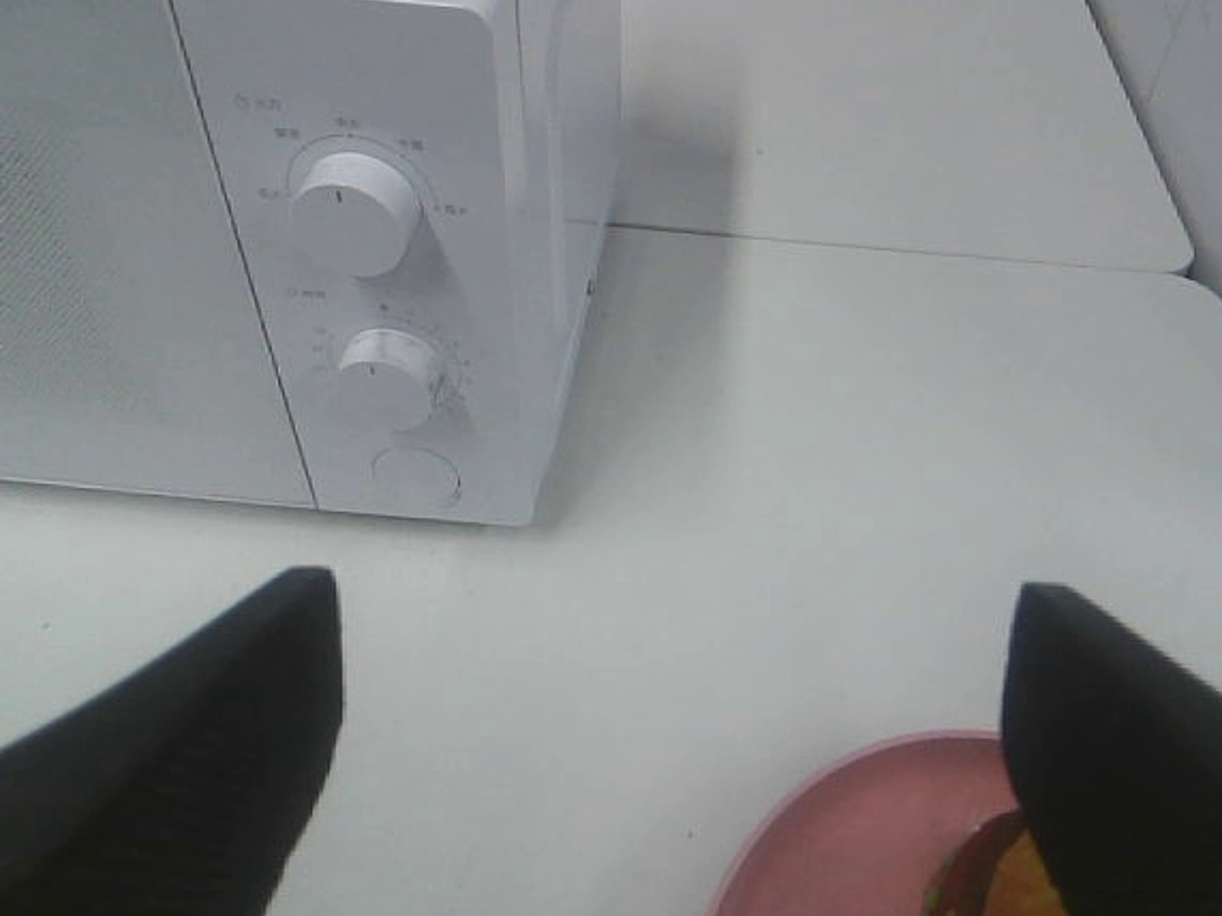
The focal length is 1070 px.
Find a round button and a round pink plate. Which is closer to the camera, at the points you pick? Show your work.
Round button: pixel (354, 208), depth ≈ 32.8 cm
Round pink plate: pixel (852, 848), depth ≈ 37.2 cm
Comparison: 32.8 < 37.2
Closer: round button
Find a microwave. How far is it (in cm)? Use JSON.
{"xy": [311, 127], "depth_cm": 32.9}
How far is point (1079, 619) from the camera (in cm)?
10.8
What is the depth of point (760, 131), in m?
0.72
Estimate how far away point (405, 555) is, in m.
0.46
